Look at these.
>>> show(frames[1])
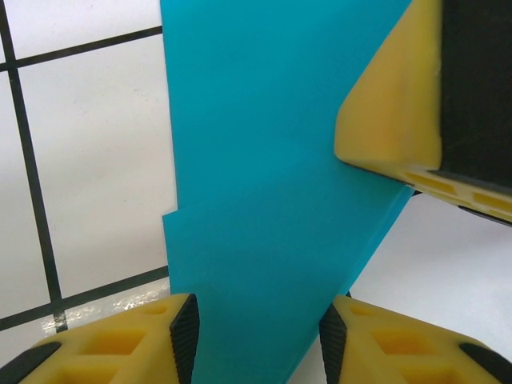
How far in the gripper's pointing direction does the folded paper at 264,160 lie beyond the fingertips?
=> 0.048 meters
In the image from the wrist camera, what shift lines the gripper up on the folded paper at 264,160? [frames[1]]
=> 0.002 meters right, 0.029 meters up
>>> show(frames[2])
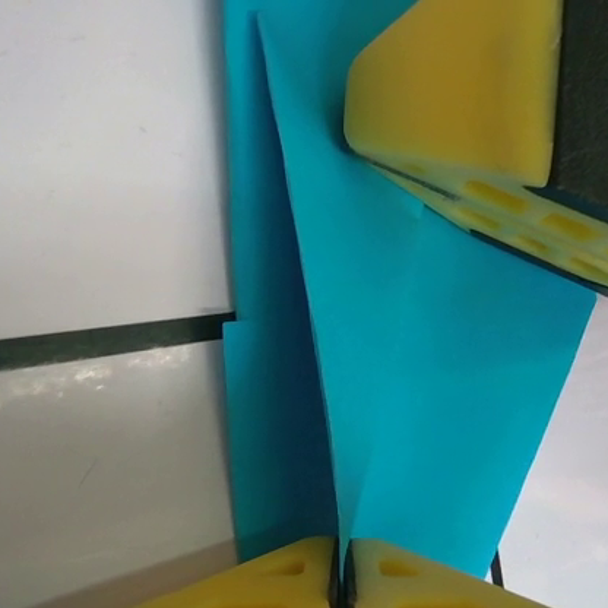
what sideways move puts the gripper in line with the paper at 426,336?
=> 0.017 meters right
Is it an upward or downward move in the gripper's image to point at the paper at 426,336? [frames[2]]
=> Up
